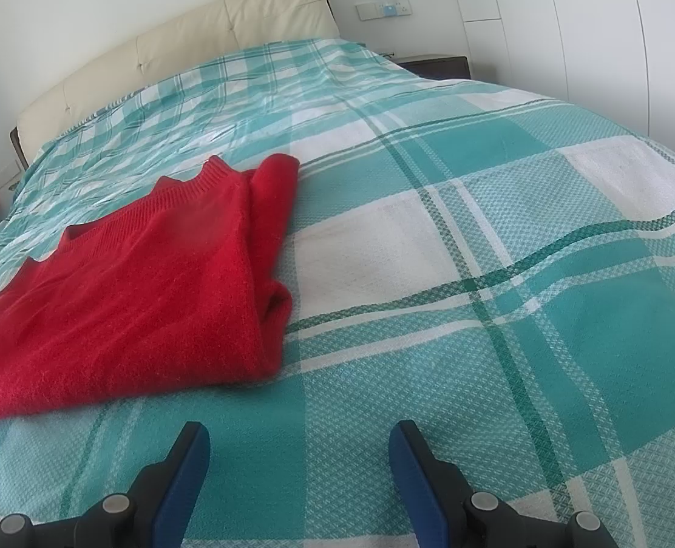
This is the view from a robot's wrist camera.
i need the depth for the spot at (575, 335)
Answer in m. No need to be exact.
About 0.11 m
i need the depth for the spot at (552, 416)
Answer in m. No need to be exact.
About 0.09 m
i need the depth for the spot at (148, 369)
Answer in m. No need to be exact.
About 0.14 m
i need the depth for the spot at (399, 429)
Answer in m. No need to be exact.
About 0.09 m
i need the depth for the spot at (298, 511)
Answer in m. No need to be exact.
About 0.09 m
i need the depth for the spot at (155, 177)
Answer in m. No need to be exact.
About 0.48 m
